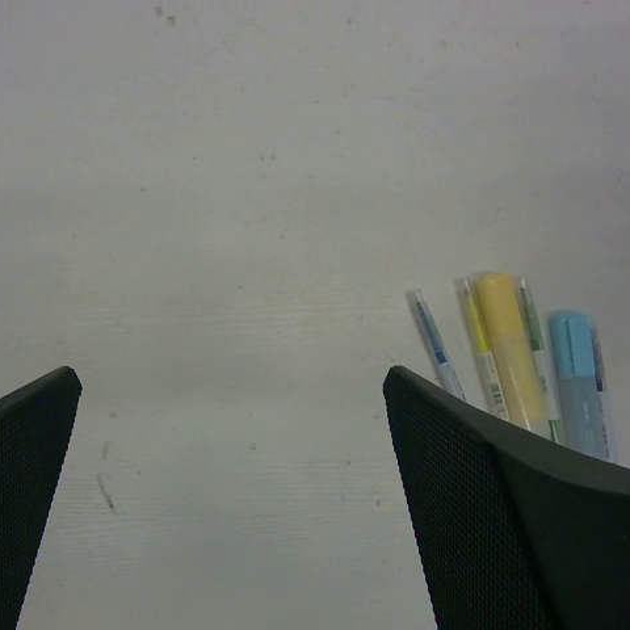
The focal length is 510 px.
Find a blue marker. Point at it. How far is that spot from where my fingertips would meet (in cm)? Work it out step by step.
Where the fingertips would meet: at (225, 403), depth: about 14.8 cm
Blue marker: at (579, 381), depth: about 34.8 cm
Ahead = object depth - fingertip depth = 34.8 - 14.8 = 20.0 cm
Right of the fingertips: about 23.2 cm
Down from the fingertips: about 1.8 cm
Distance = sqrt(ahead^2 + right^2 + down^2) = sqrt(20.0^2 + 23.2^2 + 1.8^2) = 30.7 cm
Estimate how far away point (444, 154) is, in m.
0.373
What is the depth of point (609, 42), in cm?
39.8
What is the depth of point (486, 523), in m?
0.087
